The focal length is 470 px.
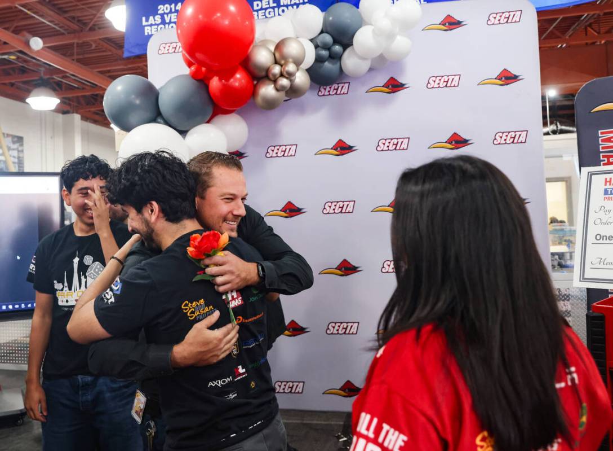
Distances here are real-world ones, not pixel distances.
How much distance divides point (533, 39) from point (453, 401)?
246cm

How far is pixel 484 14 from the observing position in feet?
8.64

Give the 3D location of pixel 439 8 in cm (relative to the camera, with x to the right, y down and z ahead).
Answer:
(76, -124, 270)

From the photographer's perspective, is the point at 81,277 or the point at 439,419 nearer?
the point at 439,419

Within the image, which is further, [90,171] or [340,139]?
[340,139]

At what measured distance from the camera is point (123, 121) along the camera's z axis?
2.47 metres

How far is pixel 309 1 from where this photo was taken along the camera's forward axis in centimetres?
338

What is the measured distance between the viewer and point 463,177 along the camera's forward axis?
0.83 metres

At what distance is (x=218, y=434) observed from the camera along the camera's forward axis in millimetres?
1330

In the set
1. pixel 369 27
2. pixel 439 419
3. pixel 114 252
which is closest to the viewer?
pixel 439 419

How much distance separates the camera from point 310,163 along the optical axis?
2836 millimetres

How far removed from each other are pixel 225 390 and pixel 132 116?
1.66 m

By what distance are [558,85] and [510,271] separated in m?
7.68

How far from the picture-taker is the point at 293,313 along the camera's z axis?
285 centimetres

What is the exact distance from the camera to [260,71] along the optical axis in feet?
8.20

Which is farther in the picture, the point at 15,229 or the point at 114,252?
the point at 15,229

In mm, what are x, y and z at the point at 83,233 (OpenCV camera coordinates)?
(-1006, 36, 2127)

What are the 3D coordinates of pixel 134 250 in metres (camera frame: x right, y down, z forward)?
(-0.56, 0.08, 1.54)

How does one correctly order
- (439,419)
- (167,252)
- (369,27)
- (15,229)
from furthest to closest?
(15,229) → (369,27) → (167,252) → (439,419)

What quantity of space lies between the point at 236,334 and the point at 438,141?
181cm

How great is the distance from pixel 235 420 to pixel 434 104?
2063 millimetres

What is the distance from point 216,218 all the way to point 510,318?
1.21 metres

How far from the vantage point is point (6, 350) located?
14.1 ft
